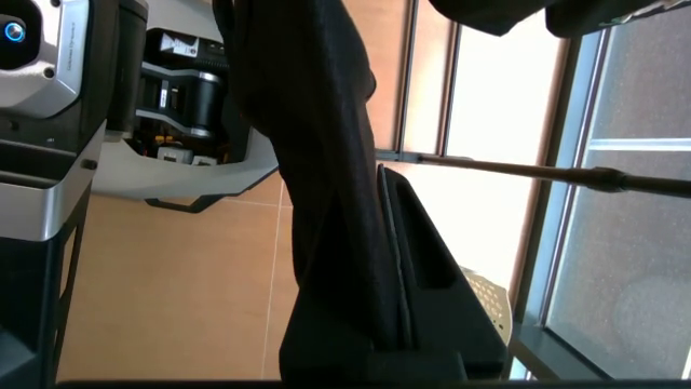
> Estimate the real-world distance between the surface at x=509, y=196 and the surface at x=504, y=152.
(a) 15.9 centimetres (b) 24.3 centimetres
a
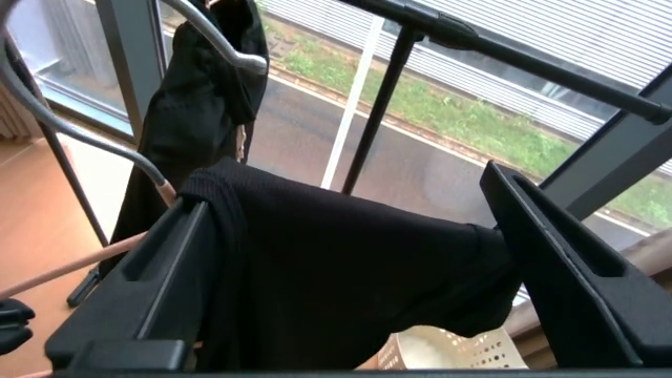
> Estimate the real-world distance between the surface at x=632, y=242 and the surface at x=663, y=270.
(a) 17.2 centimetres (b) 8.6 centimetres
b
